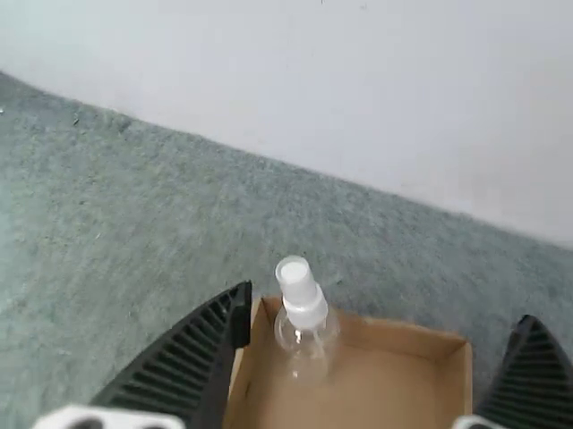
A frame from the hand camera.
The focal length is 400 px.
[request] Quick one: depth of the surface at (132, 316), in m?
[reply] 0.419 metres
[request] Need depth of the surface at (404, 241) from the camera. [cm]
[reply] 47.1 centimetres
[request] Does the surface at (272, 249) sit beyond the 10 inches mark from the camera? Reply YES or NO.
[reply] YES
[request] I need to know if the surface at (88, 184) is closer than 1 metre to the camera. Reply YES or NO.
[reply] YES
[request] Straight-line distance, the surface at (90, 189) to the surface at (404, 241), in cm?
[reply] 39.9 centimetres
